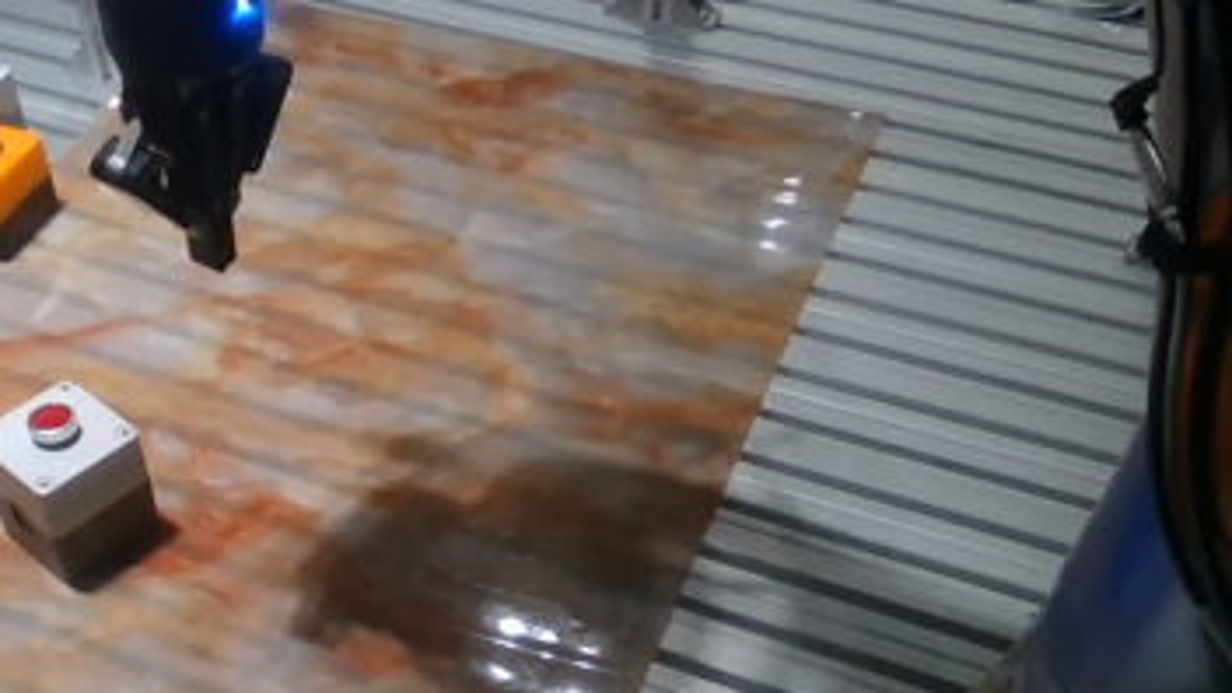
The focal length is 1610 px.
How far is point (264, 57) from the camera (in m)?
0.80
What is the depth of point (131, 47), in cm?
71.6
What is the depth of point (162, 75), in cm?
72.1
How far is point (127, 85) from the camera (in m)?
0.73
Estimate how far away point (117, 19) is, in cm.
71.1
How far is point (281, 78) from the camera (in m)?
0.80
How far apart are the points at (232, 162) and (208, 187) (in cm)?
2.0
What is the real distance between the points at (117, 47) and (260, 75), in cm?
9.6
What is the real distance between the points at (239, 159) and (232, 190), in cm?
1.6
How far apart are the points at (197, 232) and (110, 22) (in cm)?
12.2
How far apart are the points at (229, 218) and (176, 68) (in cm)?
11.4
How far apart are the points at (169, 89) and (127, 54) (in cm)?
2.5
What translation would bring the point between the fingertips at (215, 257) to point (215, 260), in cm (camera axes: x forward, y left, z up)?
-1.4, -0.2, -0.5
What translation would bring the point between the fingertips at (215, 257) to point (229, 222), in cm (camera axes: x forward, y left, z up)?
-2.0, -1.0, 1.4
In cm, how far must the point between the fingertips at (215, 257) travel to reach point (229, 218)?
2.9
